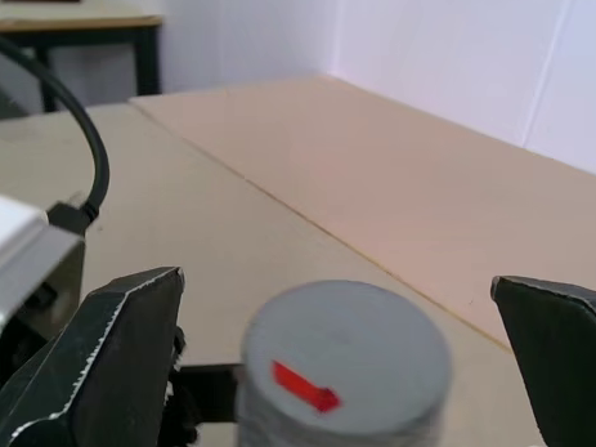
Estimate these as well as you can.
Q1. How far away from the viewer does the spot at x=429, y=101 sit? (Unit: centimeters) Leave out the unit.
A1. 80.0

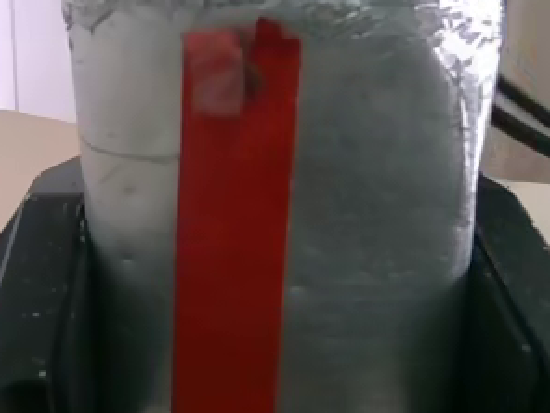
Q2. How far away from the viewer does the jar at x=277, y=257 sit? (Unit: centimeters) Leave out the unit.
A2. 6.3

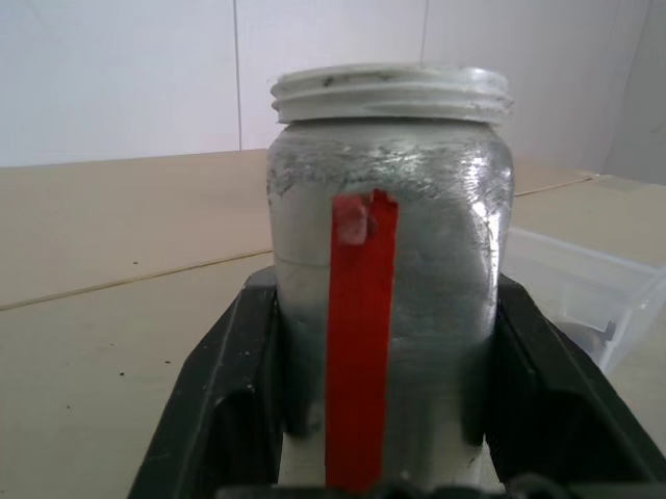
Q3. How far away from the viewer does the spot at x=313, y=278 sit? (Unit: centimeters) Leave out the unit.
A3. 6.6

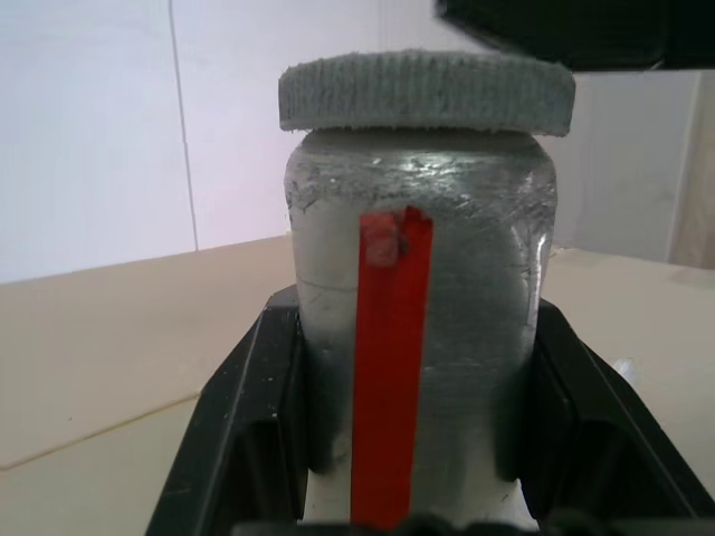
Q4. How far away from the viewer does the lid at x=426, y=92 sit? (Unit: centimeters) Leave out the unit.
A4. 5.6

